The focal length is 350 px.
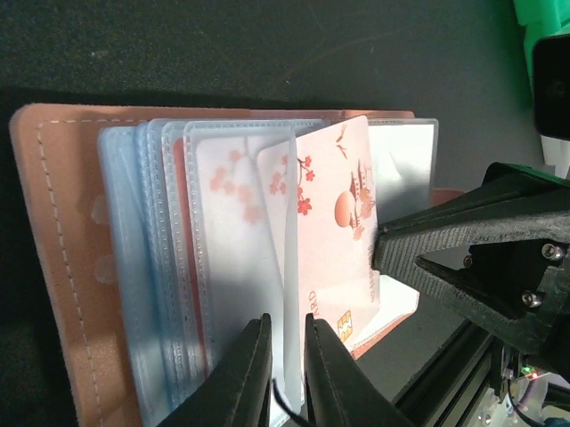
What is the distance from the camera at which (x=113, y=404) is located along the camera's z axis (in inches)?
3.11

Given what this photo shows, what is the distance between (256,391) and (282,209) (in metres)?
0.050

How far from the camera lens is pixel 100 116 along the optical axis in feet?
0.238

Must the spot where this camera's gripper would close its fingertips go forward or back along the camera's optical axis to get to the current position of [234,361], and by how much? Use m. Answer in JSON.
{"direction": "back", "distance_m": 0.027}

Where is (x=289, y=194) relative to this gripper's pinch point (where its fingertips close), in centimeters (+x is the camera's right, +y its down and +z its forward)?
(0.0, -3.9, 0.6)

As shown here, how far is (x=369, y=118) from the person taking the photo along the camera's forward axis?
0.132m

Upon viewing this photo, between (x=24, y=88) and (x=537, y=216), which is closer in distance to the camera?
(x=24, y=88)

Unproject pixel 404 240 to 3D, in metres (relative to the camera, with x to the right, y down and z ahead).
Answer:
(0.046, 0.009, 0.134)

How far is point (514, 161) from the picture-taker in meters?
0.352

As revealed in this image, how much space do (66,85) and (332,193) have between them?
7.8cm

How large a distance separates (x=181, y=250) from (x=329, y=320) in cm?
6.6

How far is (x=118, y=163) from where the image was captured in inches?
2.76

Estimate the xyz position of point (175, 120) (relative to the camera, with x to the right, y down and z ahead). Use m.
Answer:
(-0.024, -0.021, 0.077)

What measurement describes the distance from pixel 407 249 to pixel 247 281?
0.072 meters

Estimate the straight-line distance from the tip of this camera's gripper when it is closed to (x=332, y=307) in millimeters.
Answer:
33

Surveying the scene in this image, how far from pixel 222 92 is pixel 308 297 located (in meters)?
0.069

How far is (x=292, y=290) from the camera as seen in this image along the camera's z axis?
10.5cm

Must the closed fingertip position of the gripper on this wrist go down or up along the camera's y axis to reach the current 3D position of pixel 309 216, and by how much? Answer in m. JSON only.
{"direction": "up", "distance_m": 0.033}

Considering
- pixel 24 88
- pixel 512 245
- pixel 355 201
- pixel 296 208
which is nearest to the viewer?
pixel 24 88

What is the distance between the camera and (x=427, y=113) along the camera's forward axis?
0.198m

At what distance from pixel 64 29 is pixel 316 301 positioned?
3.89 inches

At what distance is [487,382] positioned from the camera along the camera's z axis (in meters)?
0.335

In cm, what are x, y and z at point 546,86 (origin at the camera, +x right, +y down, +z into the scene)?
(11.4, -5.7, 15.1)

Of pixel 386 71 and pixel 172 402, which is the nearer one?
pixel 172 402

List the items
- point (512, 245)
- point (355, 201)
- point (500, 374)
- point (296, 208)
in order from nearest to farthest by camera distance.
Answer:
point (296, 208), point (355, 201), point (512, 245), point (500, 374)

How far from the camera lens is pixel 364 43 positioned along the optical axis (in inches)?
5.88

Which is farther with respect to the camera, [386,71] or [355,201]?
[386,71]
